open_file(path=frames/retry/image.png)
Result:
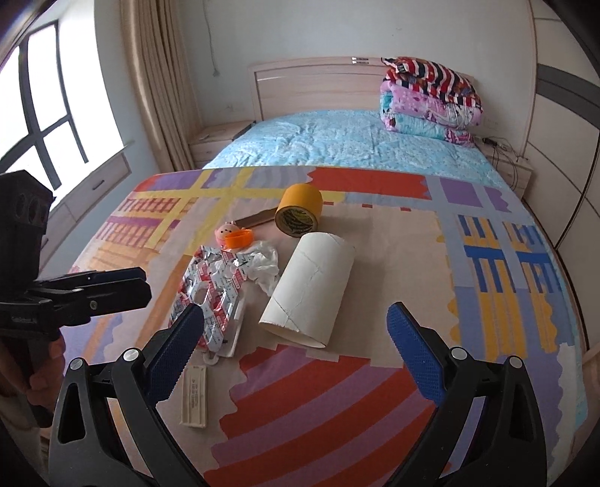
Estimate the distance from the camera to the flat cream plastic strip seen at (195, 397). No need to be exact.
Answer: roughly 0.15 metres
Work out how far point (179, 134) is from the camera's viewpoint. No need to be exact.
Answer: roughly 1.51 metres
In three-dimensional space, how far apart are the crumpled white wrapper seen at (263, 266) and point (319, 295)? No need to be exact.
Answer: roughly 0.06 metres
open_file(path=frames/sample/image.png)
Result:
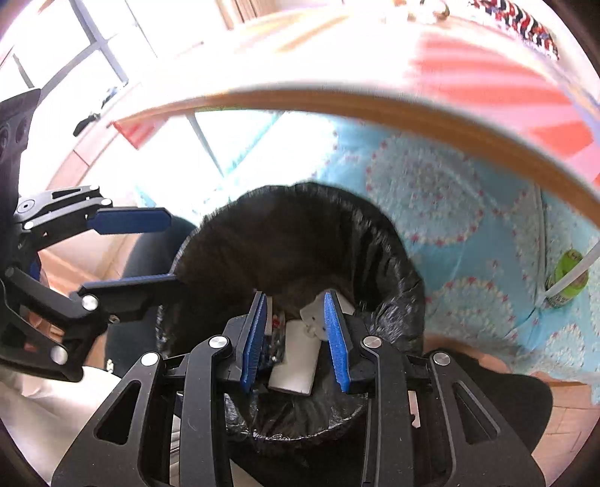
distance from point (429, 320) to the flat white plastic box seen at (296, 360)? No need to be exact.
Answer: roughly 0.19 metres
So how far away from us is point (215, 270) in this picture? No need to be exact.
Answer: roughly 0.25 metres
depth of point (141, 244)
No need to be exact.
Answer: roughly 0.29 metres
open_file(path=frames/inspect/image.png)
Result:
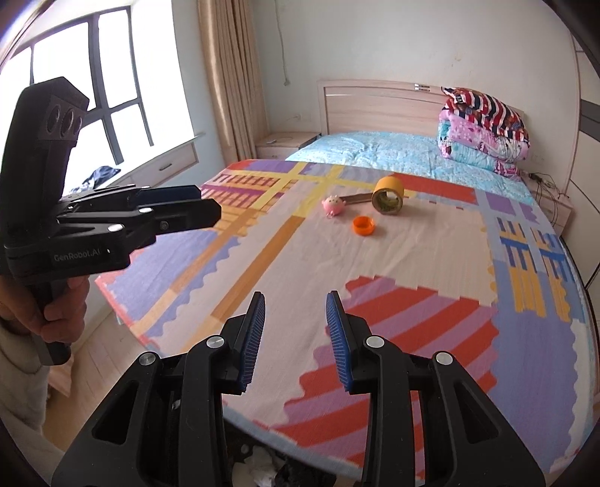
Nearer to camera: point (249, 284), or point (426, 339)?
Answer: point (426, 339)
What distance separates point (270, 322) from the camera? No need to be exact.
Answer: roughly 0.22 metres
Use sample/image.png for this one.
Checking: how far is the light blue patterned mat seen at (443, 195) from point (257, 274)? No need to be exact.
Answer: roughly 0.32 metres
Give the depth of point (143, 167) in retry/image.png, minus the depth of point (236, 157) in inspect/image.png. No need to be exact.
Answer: -0.40 metres
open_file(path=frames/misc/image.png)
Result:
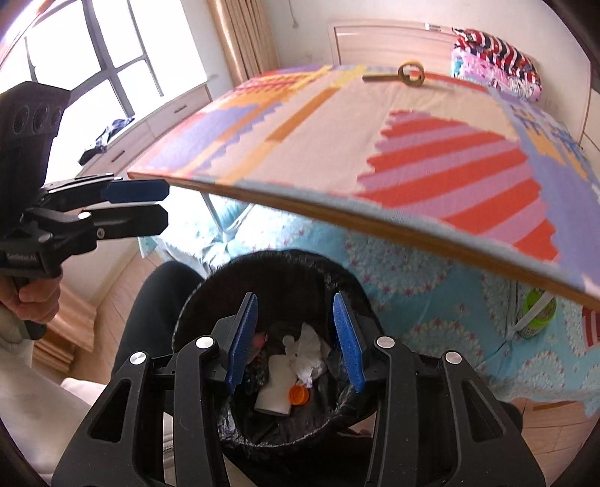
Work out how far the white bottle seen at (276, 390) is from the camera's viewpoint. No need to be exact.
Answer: roughly 0.29 metres
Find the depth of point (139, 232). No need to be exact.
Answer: roughly 0.10 metres
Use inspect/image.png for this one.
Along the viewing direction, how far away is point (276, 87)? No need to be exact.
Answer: roughly 1.86 metres
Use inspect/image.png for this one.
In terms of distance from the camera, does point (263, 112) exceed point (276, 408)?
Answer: yes
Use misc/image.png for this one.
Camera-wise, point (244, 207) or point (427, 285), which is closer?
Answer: point (427, 285)
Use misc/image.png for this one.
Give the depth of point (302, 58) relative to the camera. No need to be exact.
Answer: roughly 1.69 metres
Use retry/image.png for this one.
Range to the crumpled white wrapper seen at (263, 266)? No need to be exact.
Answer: roughly 0.20 metres
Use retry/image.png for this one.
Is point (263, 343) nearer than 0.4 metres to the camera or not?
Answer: yes
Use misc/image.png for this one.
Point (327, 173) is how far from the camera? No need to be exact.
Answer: roughly 0.18 metres
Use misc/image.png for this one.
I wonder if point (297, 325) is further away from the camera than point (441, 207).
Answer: yes
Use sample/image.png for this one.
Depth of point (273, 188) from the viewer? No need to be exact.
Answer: roughly 0.21 metres
